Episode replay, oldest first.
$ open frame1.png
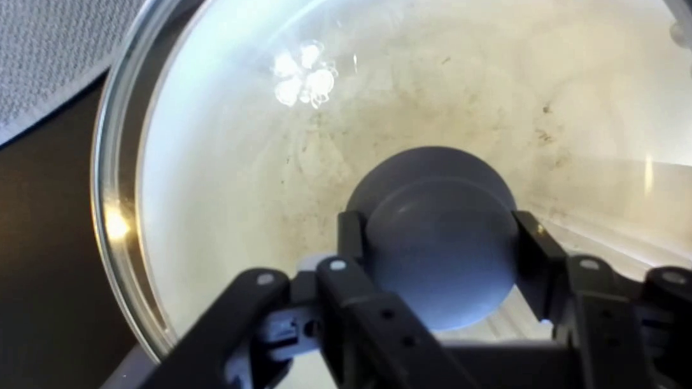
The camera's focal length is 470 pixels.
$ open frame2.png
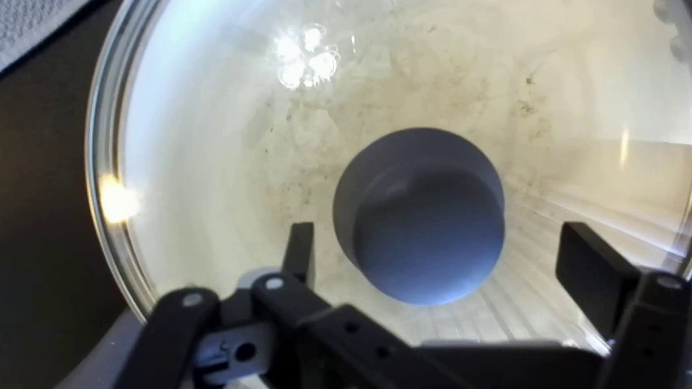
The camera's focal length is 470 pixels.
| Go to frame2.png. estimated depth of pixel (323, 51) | 25.0 cm |
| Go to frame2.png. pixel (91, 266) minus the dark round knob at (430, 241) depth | 13.6 cm |
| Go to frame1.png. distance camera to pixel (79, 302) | 29.4 cm |
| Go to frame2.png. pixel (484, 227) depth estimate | 15.3 cm |
